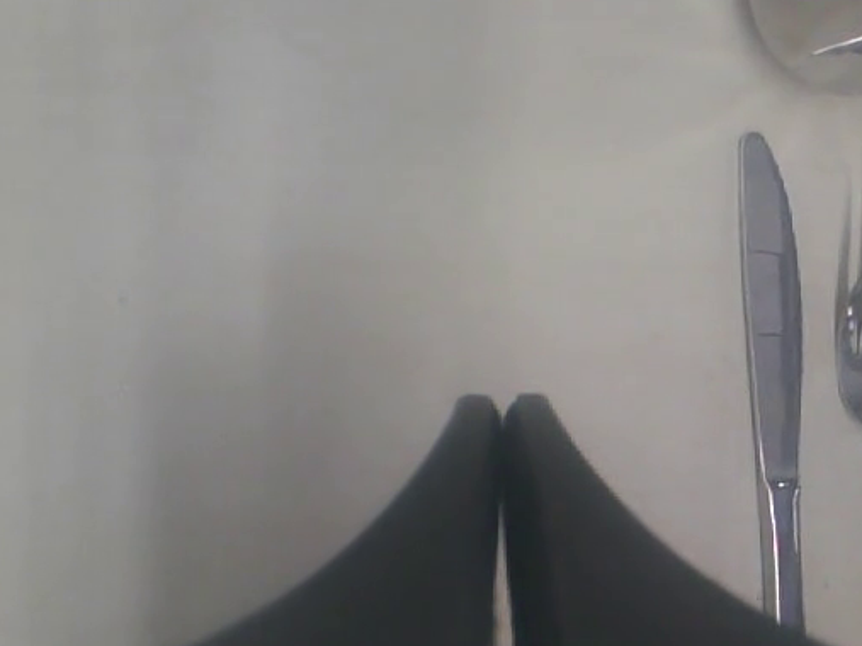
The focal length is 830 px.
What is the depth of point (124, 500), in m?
0.20
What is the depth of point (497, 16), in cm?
22.9
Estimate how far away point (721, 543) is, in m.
0.24
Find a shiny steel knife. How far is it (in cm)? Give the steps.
Location: (771, 262)
Edges: (750, 382), (800, 379)
Span in pixels = sqrt((800 - 750)^2 + (382 - 379)^2) = 50 px
Physical span ≈ 1.6 cm
Depth = focal length * physical span / span in pixels = 830 * 1.6 / 50 = 26.6 cm
